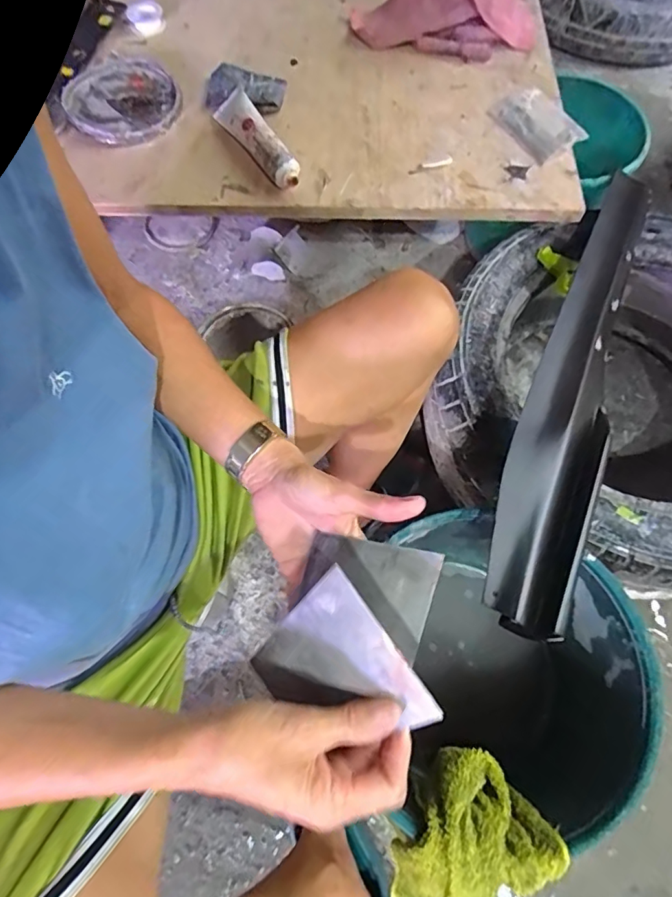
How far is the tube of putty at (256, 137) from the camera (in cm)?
62.4
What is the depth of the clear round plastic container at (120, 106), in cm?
65.4
